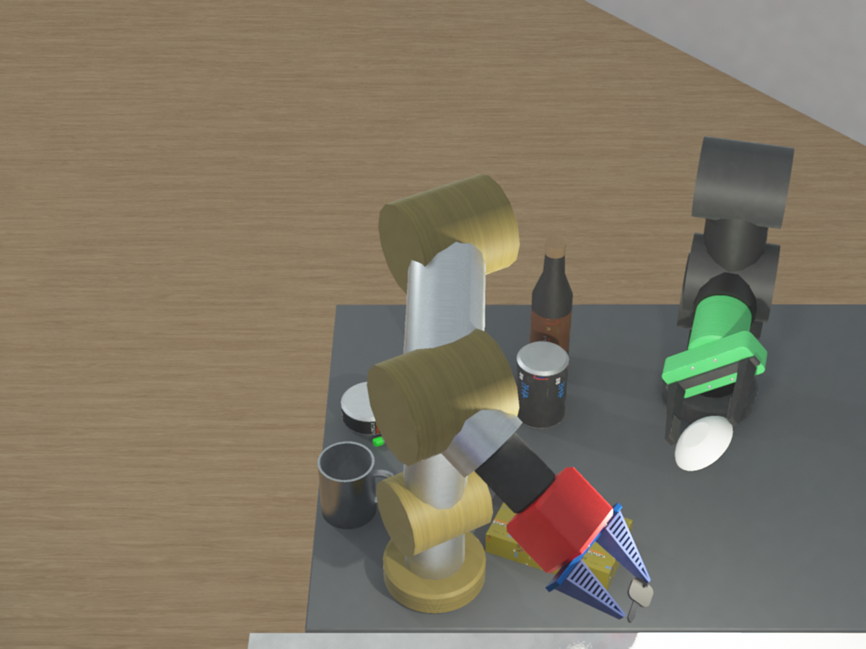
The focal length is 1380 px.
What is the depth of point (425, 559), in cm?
171.4
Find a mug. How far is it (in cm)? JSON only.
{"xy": [350, 495], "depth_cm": 180.9}
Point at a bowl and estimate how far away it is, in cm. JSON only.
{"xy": [703, 443], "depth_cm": 165.7}
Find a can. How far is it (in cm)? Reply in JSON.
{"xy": [542, 383], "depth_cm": 194.0}
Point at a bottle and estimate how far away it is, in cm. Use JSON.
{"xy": [552, 298], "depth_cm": 199.4}
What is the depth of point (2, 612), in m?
2.888
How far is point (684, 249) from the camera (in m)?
3.875
